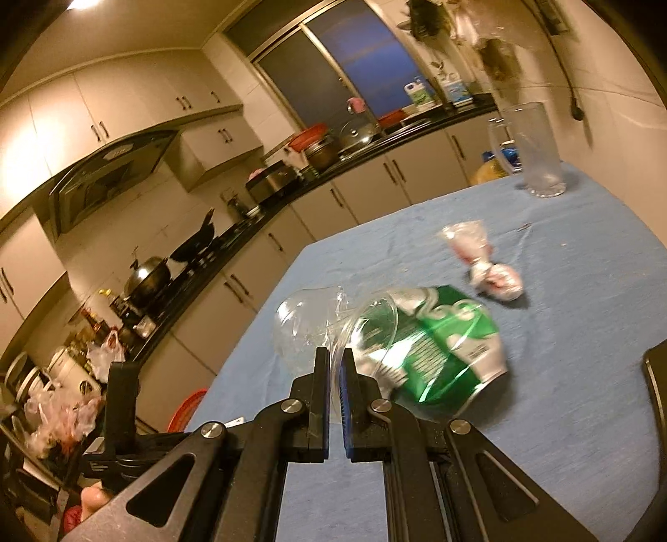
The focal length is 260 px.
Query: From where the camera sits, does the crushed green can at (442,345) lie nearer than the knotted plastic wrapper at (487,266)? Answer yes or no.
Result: yes
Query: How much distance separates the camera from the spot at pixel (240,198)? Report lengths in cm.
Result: About 197.4 centimetres.
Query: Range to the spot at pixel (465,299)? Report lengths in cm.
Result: The depth is 19.3 centimetres.
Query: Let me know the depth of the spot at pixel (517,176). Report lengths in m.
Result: Roughly 0.376 metres.
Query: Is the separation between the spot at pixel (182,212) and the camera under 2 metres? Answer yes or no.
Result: yes
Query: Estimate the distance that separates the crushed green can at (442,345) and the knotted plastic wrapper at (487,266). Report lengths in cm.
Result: They're about 11.4 centimetres apart.
